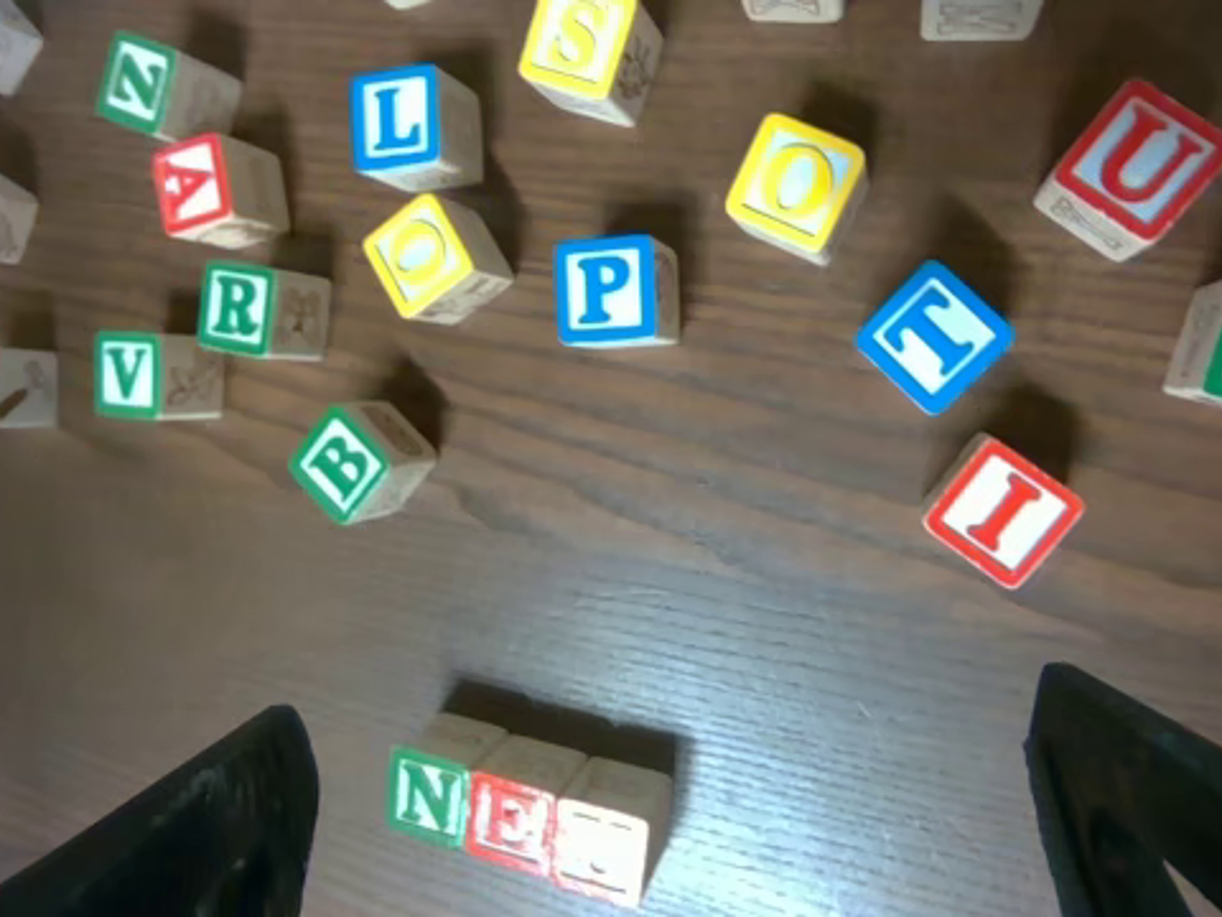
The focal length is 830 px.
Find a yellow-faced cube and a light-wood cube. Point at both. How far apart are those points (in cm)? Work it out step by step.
Yellow-faced cube: pixel (798, 192), depth ≈ 22.2 cm
Light-wood cube: pixel (594, 42), depth ≈ 23.5 cm
Offset across the image ≈ 7.3 cm
Depth offset = 23.5 - 22.2 = 1.3 cm
Distance = sqrt(offset across the image^2 + depth offset^2) = sqrt(7.3^2 + 1.3^2) = 7.4 cm
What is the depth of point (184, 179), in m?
0.279
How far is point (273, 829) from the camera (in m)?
0.086
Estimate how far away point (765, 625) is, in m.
0.265
